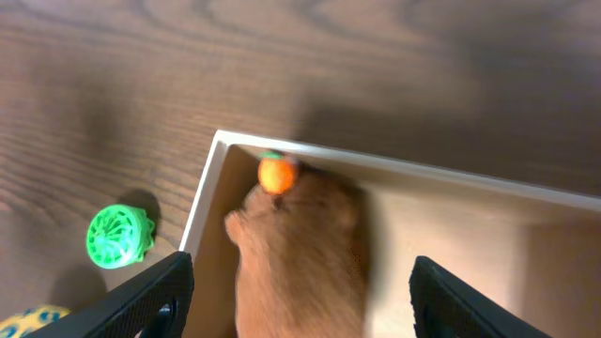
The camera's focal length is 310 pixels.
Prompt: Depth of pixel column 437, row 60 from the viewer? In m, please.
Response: 0.245 meters

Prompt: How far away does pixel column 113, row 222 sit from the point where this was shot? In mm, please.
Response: 253 millimeters

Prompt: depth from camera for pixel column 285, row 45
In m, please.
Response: 0.281 meters

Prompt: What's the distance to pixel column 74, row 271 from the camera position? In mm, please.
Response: 282 millimeters

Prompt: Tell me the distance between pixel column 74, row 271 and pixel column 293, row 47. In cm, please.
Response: 29.1 centimeters

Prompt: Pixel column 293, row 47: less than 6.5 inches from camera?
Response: nope

